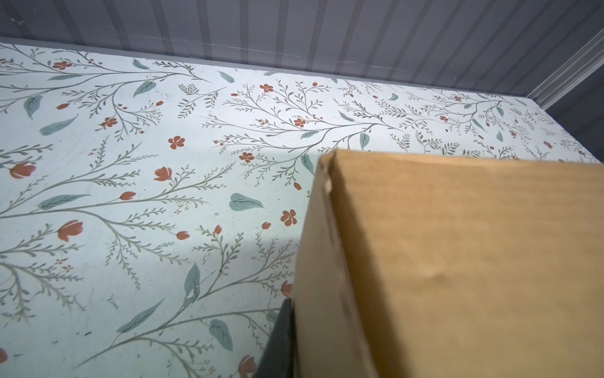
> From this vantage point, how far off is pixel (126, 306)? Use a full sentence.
The camera sees pixel (126, 306) at a depth of 14.6 cm.
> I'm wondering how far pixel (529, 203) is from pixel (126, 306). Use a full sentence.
distance from pixel (126, 306) to pixel (529, 203) is roughly 21.8 cm
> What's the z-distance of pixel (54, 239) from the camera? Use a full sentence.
From the lens, pixel (54, 239) is about 15.9 cm away.
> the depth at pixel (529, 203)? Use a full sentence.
By my estimate, pixel (529, 203) is 6.1 cm from the camera.
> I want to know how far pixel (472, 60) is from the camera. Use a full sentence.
In camera coordinates, pixel (472, 60) has a depth of 42.8 cm.
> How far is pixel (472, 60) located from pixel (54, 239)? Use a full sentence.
The distance of pixel (472, 60) from pixel (54, 239) is about 65.7 cm.
